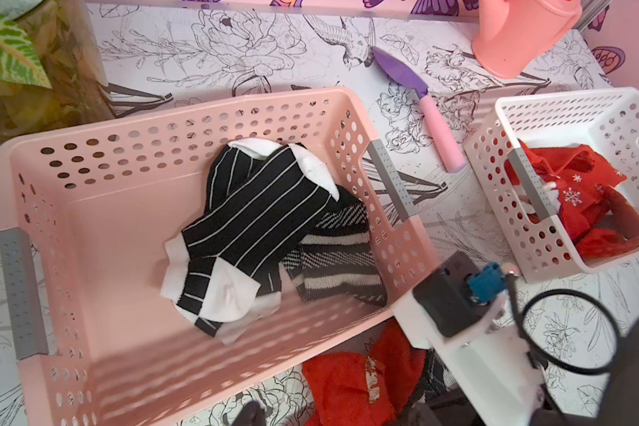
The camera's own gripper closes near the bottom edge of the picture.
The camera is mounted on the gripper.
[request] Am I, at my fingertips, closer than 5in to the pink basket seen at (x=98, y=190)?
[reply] Nope.
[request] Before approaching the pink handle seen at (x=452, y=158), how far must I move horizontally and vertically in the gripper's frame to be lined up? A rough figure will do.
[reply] Right: 6in, down: 2in.
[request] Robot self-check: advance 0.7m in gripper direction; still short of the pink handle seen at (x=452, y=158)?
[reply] Nope.
